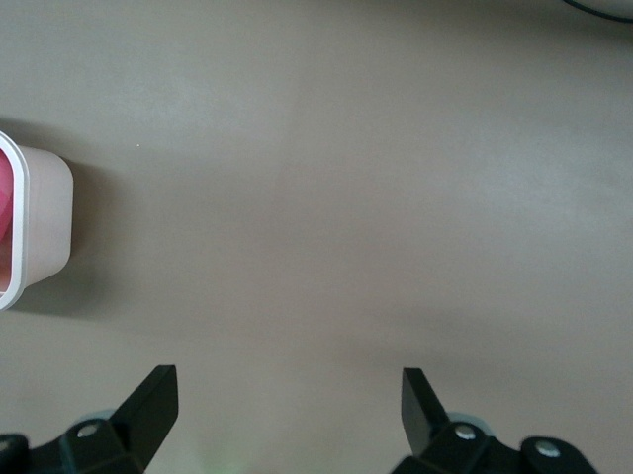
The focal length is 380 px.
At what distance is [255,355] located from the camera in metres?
0.635

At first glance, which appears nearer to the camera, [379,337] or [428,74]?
[428,74]

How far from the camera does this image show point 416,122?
583 millimetres

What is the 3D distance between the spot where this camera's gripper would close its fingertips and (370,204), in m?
0.460

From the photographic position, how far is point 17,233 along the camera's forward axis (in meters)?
0.457

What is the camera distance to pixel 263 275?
616mm

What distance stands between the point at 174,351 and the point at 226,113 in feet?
1.299

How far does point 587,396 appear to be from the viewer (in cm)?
64.3

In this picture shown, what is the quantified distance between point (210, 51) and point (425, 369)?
609 millimetres

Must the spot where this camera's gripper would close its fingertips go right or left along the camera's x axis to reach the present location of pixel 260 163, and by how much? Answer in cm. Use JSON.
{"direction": "left", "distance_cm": 7.9}

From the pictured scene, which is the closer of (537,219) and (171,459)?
(537,219)

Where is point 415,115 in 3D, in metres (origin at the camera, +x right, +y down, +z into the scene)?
(0.148, -0.189, 0.582)

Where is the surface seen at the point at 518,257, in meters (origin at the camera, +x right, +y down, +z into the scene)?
(0.321, 0.030, 0.612)

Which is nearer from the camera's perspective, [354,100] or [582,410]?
[354,100]

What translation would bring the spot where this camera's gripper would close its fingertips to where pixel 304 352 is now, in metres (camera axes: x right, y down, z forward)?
(-0.014, 0.128, 0.470)

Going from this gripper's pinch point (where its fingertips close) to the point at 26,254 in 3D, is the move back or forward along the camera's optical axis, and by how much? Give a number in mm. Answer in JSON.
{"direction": "forward", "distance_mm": 306}

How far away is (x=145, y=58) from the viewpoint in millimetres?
571

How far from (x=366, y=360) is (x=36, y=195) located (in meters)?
0.532

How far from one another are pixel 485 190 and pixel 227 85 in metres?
0.428

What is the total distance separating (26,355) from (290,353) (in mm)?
444

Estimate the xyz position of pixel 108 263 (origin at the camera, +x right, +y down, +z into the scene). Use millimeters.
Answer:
(-340, 40, 614)

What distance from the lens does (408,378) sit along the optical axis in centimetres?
15.4

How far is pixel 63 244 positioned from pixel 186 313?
210mm

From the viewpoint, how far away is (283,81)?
0.575m

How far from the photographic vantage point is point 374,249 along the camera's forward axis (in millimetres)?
610
